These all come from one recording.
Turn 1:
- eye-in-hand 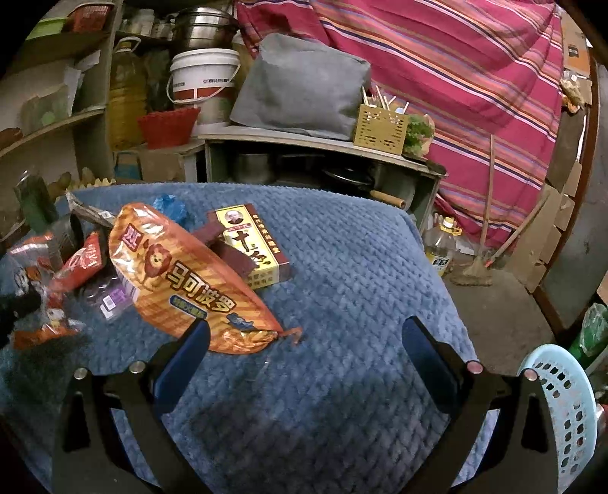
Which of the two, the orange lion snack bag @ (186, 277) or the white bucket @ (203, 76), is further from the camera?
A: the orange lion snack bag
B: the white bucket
B

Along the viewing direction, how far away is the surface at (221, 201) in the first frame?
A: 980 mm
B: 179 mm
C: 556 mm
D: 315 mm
D

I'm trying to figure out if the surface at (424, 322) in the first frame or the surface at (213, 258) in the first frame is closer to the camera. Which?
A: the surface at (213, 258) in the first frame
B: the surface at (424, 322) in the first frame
A

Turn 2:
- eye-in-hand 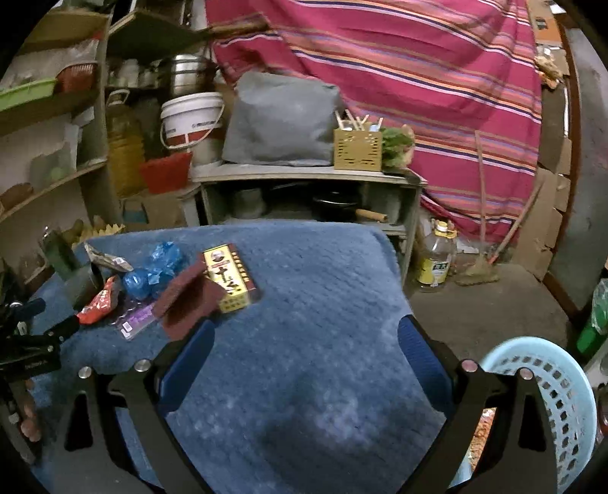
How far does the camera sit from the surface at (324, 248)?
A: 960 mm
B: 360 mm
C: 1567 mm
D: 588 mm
B

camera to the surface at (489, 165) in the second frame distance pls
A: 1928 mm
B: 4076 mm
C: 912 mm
C

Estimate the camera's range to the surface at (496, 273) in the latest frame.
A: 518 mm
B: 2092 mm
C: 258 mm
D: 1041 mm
D

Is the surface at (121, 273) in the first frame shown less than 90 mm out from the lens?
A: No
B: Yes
A

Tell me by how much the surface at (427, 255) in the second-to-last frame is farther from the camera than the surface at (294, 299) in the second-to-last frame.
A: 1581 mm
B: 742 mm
B

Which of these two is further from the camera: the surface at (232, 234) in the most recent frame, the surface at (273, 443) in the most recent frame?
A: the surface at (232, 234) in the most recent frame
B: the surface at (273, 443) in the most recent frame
A

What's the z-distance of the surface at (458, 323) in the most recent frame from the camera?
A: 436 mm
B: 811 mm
B

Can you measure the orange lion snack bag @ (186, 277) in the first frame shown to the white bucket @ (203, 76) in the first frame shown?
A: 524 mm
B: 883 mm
B

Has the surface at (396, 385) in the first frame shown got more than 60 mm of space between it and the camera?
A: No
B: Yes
B

